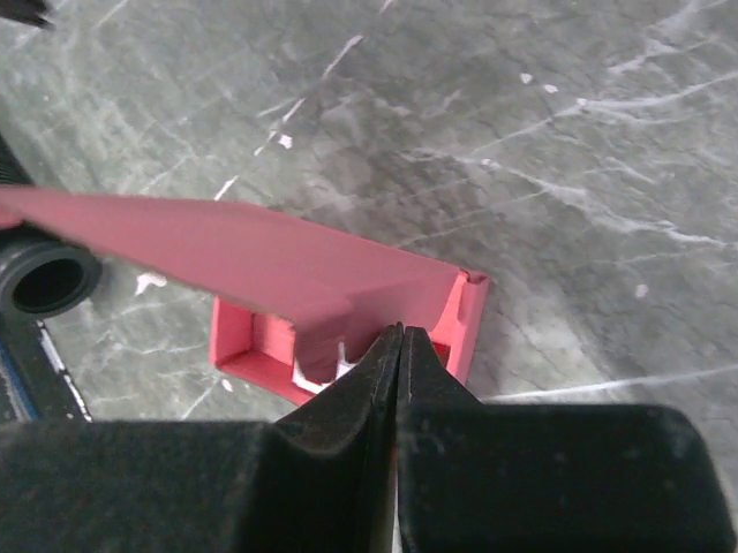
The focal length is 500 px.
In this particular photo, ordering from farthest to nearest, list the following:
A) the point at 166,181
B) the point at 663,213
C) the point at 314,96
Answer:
the point at 166,181 > the point at 314,96 > the point at 663,213

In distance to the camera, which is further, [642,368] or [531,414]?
[642,368]

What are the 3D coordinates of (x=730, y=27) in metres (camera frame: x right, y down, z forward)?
(0.120, -0.084, 0.153)

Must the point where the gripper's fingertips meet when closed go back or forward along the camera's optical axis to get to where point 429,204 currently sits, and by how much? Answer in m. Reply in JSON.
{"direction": "forward", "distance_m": 0.069}

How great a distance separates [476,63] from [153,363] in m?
0.264

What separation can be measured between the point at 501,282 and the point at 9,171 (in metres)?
0.346

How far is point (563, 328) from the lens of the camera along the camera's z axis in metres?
0.194

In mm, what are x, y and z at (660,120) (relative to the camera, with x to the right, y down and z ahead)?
(104, -56, 167)

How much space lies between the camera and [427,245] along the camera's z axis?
22.1 centimetres

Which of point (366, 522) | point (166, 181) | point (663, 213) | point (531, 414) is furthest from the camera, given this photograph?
point (166, 181)

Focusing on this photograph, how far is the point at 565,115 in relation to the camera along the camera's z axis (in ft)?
0.603

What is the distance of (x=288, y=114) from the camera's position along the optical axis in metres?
0.253

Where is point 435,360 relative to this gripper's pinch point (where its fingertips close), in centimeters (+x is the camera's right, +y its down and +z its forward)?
(0.3, 0.1, -3.9)

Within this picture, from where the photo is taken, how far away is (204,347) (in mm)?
305

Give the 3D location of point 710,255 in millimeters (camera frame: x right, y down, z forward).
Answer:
(120, -8, 163)

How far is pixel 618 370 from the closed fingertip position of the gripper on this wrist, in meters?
0.094

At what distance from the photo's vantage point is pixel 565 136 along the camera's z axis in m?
0.185

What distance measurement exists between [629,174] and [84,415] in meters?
0.385

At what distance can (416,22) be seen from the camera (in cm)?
21.2

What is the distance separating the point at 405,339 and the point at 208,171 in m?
0.201

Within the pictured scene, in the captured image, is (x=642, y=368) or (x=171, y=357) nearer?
(x=642, y=368)

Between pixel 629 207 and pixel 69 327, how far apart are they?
372 mm

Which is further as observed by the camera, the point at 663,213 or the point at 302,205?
the point at 302,205

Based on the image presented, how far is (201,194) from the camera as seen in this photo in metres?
0.292

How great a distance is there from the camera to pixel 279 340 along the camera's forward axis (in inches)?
10.61

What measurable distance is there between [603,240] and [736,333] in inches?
2.20

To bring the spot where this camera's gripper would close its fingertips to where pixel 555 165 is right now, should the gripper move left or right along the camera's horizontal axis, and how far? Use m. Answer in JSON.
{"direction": "right", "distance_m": 0.061}
